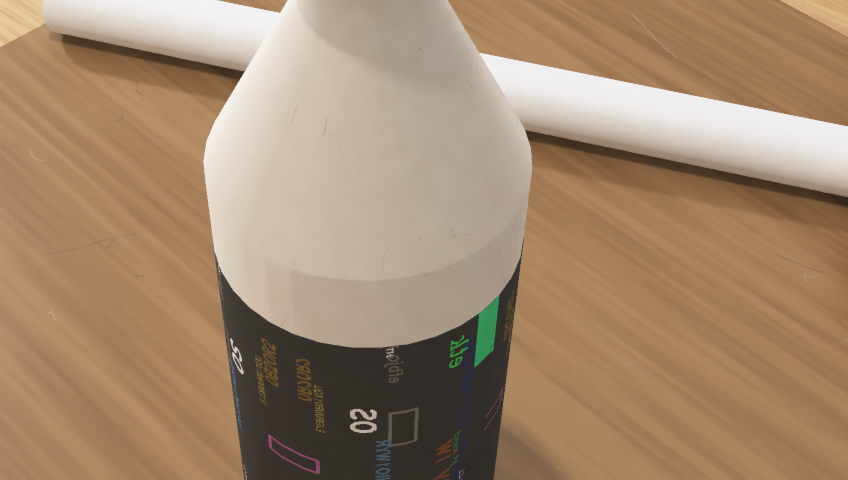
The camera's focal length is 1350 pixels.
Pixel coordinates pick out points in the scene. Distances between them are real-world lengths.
**Between point <438, 367> and point <363, 410>, what's the distance? Roughly is fine.**
2 cm

**In this picture, how far from the camera is point <594, 88>?
A) 191 cm
B) 97 cm
C) 49 cm
D) 375 cm**
C

**I'd like the distance from the camera to point <363, 410>.
A) 30 cm
B) 17 cm
C) 94 cm
D) 53 cm**
A

**For the log: distance between point <521, 325> and point <437, 284>?
A) 11 cm
B) 19 cm
C) 33 cm**
B

**Determine whether point <521, 325> is positioned farther from the camera than point <438, 367>.
A) No
B) Yes**
B

**Let me check the distance from point <594, 88> to point <225, 64>.
A) 31 cm
B) 14 cm
C) 45 cm
D) 21 cm**
B

**Point <437, 284> — depth?
A) 13 cm
B) 27 cm**
B

